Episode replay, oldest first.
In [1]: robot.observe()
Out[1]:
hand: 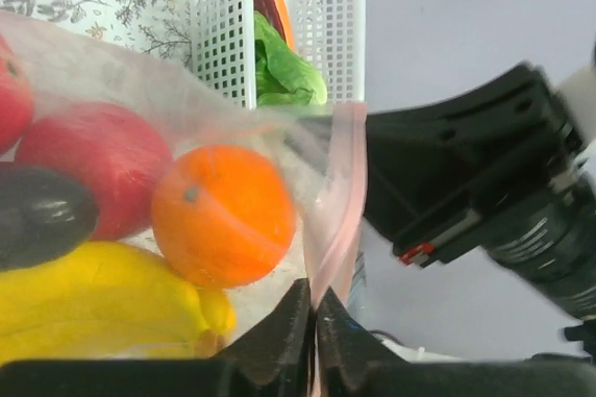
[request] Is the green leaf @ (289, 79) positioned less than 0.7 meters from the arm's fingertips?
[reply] Yes.
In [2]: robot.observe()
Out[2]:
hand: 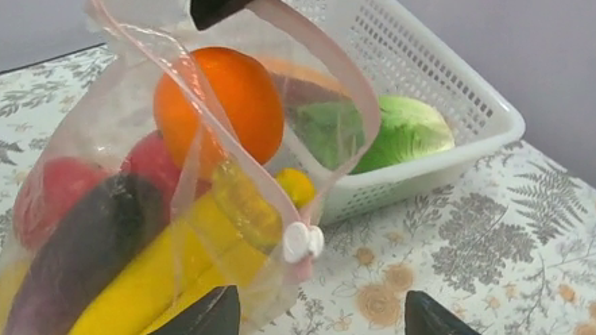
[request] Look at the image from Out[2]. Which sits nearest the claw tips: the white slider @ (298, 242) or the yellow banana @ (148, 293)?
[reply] The white slider.
